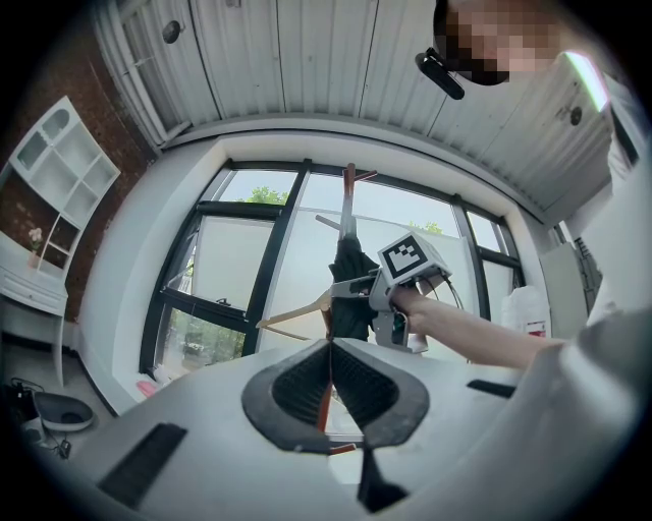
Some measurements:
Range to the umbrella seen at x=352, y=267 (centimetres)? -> 30.2
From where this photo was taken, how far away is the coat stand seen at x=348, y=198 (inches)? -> 18.4
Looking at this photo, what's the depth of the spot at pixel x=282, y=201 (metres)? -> 1.313
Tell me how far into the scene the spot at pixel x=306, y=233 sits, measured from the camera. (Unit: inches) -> 44.8
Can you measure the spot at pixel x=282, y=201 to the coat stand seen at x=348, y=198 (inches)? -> 40.4
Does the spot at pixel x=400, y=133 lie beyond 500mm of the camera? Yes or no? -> Yes
